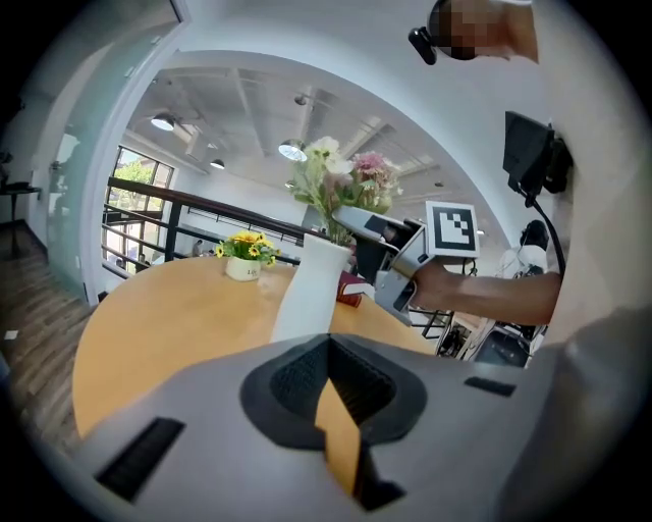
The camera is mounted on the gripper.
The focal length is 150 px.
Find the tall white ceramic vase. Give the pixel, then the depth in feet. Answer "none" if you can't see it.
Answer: 304,291, 0.7 ft
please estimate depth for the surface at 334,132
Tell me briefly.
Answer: Roughly 10.4 ft from the viewpoint.
